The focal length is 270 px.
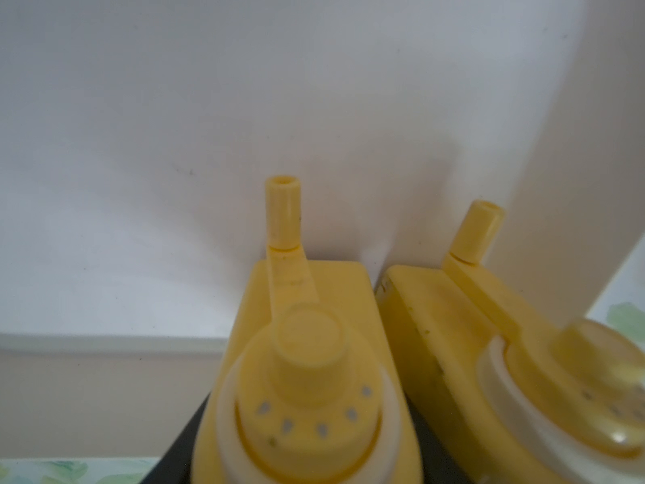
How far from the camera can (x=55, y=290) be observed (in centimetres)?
12.1

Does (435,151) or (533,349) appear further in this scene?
(435,151)

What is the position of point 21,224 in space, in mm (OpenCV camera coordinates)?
(-122, -7, 103)

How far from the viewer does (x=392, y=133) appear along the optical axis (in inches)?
3.92

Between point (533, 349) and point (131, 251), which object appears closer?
point (533, 349)

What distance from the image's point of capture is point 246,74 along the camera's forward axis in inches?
3.38

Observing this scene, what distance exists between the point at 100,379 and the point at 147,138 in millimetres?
126

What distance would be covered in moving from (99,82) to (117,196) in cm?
3.7

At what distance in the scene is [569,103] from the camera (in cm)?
9.8

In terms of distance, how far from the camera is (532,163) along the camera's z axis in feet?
0.359

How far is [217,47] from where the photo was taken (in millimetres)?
82

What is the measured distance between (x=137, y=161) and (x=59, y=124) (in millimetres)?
26

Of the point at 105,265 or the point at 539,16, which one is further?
the point at 105,265

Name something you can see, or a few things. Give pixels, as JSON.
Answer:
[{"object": "yellow sharpener", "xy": [306, 377]}]

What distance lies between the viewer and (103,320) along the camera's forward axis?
0.132m

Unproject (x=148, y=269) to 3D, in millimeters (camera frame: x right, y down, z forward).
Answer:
(-79, 12, 119)

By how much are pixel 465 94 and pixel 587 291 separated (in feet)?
0.239

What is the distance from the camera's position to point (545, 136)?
105 millimetres
